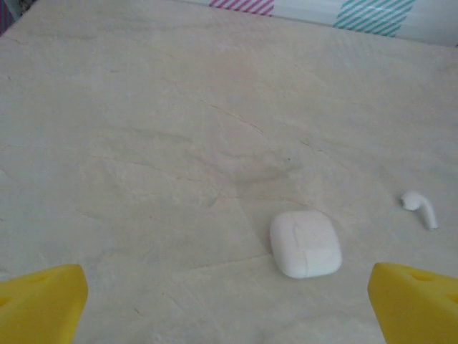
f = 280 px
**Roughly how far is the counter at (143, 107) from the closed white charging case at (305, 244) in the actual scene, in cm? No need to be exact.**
19 cm

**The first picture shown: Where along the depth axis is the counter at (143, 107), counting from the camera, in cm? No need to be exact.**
26 cm

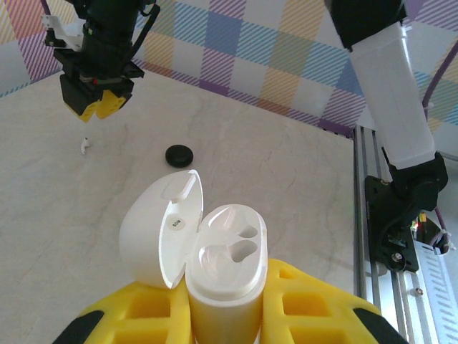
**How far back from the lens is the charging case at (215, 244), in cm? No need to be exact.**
8 cm

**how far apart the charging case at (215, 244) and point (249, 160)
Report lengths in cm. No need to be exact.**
47 cm

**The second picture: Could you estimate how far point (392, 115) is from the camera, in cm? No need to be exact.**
35 cm

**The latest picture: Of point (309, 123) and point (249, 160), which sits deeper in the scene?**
Point (309, 123)

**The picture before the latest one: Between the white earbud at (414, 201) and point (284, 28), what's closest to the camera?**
The white earbud at (414, 201)

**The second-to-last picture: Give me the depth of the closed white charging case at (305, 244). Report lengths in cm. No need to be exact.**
18 cm

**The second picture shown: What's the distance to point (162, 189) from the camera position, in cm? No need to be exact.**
8 cm

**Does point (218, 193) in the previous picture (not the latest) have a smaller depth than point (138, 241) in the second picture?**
No

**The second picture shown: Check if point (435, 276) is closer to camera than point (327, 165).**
Yes

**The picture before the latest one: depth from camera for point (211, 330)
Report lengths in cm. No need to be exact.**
17 cm

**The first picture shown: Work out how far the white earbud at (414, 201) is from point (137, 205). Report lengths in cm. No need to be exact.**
22 cm

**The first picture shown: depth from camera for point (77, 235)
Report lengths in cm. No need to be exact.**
19 cm

